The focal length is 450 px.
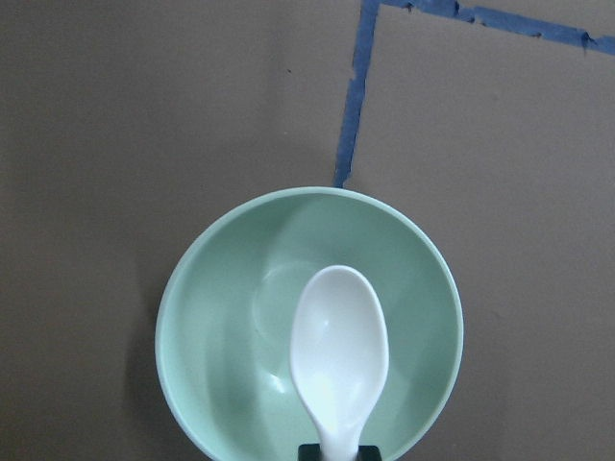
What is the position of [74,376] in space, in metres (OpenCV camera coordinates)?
(-0.125, 0.077, 0.240)

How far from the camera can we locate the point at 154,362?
244mm

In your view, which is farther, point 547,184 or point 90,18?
point 547,184

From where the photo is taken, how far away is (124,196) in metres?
0.234

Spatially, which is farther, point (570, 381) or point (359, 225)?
point (570, 381)

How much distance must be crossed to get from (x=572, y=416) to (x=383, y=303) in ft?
0.495

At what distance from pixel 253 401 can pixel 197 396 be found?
0.039 m

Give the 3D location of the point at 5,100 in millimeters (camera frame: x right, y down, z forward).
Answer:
(-152, -67, 223)

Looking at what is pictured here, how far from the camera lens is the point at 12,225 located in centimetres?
22.9

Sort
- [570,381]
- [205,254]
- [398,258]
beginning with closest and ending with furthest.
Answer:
1. [205,254]
2. [398,258]
3. [570,381]

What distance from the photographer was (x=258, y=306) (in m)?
0.241

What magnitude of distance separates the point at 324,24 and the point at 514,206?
0.484 ft

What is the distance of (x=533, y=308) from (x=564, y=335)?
0.089ft

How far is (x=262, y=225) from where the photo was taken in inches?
8.33

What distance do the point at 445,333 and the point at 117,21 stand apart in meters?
0.223

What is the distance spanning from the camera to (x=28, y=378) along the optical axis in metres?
0.237

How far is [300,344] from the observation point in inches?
6.21

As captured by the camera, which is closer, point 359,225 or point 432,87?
point 359,225

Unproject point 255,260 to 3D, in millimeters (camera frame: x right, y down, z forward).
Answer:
(-28, 14, 233)

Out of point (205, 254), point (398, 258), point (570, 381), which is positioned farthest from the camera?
point (570, 381)

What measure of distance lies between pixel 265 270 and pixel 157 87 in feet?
0.362

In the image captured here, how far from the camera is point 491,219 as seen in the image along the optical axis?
10.15 inches

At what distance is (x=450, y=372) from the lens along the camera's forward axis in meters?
0.205
